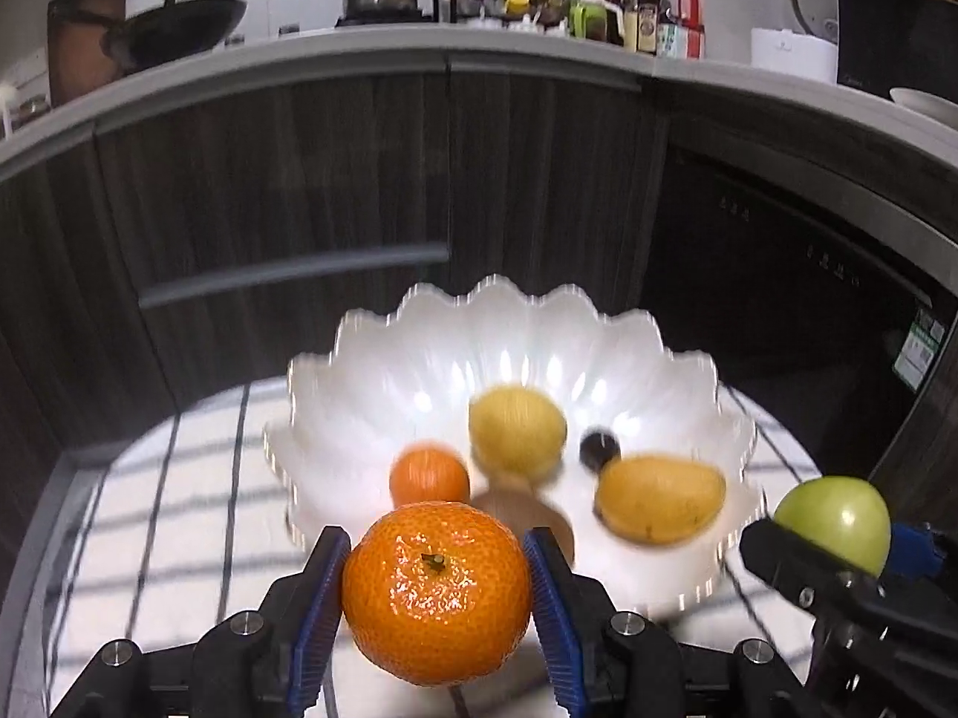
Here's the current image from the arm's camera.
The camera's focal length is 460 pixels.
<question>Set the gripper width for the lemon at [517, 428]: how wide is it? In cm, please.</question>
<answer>5.8</answer>
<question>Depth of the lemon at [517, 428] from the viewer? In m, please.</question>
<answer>0.256</answer>
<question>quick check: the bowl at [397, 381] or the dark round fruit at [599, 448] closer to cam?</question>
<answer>dark round fruit</answer>
